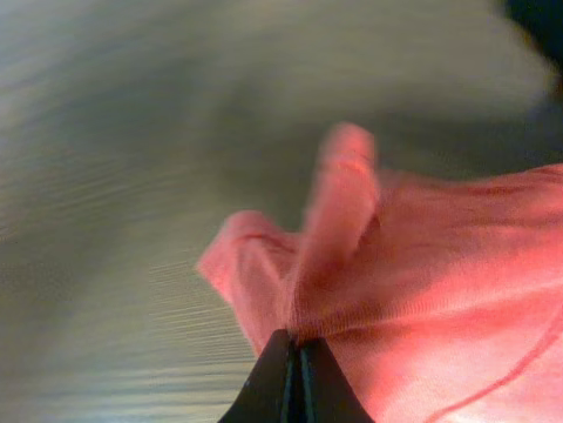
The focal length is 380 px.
<question>please estimate depth for point x=327, y=26
a) 0.28 m
b) 0.40 m</question>
<answer>a) 0.28 m</answer>
<question>how far point x=510, y=294 from point x=82, y=109
a) 0.36 m
b) 0.61 m</question>
<answer>a) 0.36 m</answer>
<question>How far does point x=435, y=295 lie from the point of view of this shot?
a) 0.10 m
b) 0.05 m
c) 0.20 m
d) 0.41 m</question>
<answer>c) 0.20 m</answer>
<question>In this picture, how far from the camera is point x=81, y=55?
a) 0.19 m
b) 0.35 m</question>
<answer>b) 0.35 m</answer>
<question>Am I right that point x=510, y=294 is closer to the camera than point x=82, y=109, or not?
a) No
b) Yes</question>
<answer>b) Yes</answer>
<question>In terms of depth, which comes first from the camera: point x=432, y=326 or point x=265, y=37?
a) point x=265, y=37
b) point x=432, y=326</question>
<answer>b) point x=432, y=326</answer>
<question>What's the as-the-crow-flies distance from point x=81, y=55 to point x=265, y=37?
a) 0.76 m
b) 0.29 m
c) 0.18 m
d) 0.47 m</question>
<answer>c) 0.18 m</answer>
